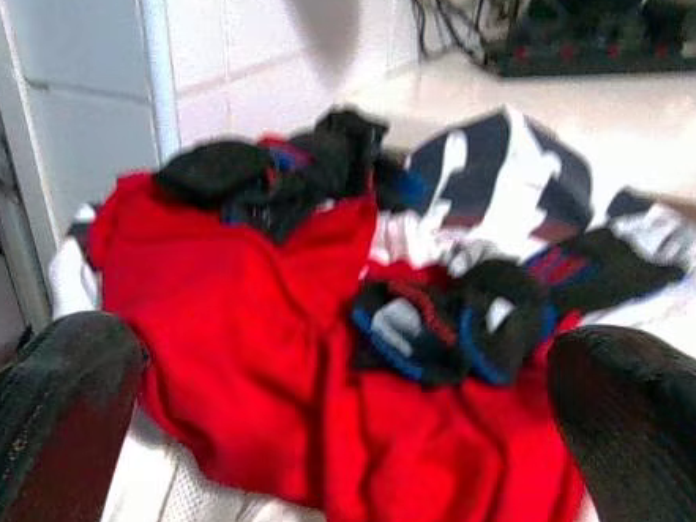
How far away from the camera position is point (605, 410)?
0.288ft

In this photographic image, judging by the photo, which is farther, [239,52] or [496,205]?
[239,52]

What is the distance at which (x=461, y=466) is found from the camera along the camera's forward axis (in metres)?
0.228

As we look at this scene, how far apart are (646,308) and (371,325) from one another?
0.133 meters

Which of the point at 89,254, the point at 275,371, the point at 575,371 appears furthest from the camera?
the point at 89,254

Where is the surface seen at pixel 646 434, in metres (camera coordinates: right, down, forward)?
(0.035, 0.021, 0.078)

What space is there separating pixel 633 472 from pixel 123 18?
1.286ft

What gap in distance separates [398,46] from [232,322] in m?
0.519

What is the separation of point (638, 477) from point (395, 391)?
172 mm

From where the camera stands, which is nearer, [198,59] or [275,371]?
[275,371]

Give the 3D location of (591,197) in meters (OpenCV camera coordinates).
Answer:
(0.141, -0.036, 0.387)

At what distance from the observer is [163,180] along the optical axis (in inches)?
12.70

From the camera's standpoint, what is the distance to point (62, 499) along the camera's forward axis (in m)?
0.068

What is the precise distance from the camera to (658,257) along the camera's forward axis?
338mm

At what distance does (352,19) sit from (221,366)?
1.442 feet

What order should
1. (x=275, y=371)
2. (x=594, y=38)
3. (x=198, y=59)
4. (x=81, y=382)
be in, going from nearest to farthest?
(x=81, y=382)
(x=275, y=371)
(x=198, y=59)
(x=594, y=38)

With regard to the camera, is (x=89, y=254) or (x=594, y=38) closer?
(x=89, y=254)

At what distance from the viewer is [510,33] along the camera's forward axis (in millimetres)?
733

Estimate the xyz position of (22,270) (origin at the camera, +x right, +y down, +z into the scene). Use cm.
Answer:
(-29.1, 0.8, 55.1)

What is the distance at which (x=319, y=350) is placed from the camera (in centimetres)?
25.8

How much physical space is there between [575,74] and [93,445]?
70.3 cm

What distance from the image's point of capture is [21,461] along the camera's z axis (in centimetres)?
6.0

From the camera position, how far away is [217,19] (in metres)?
0.425
